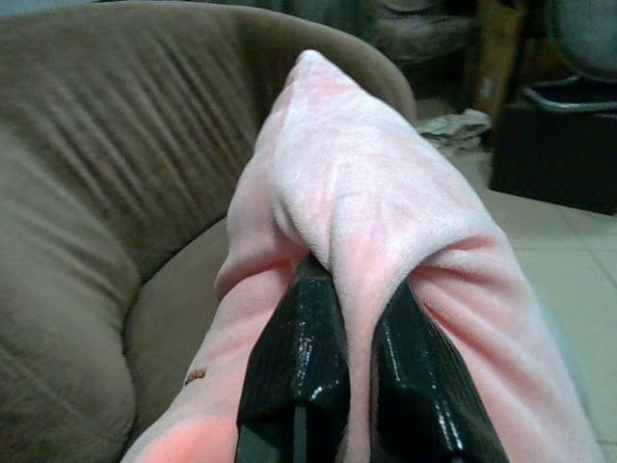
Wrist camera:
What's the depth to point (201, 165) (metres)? Roughly 0.673 m.
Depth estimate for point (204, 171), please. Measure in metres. Looks like 0.679 m.
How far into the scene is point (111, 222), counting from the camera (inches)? Maybe 21.7 in.
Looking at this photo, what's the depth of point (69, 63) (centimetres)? 54.7 cm.
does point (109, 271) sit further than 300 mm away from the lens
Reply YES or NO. YES
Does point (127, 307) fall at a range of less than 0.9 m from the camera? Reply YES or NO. YES
